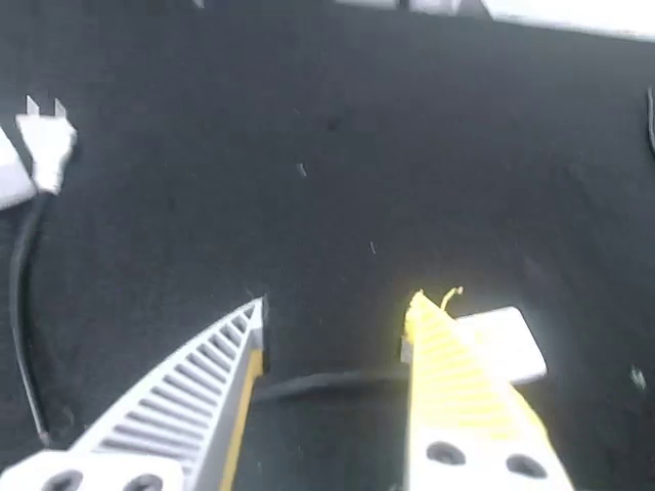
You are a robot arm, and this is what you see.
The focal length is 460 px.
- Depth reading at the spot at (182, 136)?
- The spot at (182, 136) sits about 10.9 inches away.
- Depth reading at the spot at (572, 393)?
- The spot at (572, 393) sits about 8.8 inches away.
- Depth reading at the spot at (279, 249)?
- The spot at (279, 249) sits about 9.5 inches away.
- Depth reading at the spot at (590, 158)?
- The spot at (590, 158) sits about 13.3 inches away.
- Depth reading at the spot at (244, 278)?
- The spot at (244, 278) sits about 9.0 inches away.
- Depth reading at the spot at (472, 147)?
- The spot at (472, 147) sits about 12.7 inches away.
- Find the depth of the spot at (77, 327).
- About 7.8 inches.
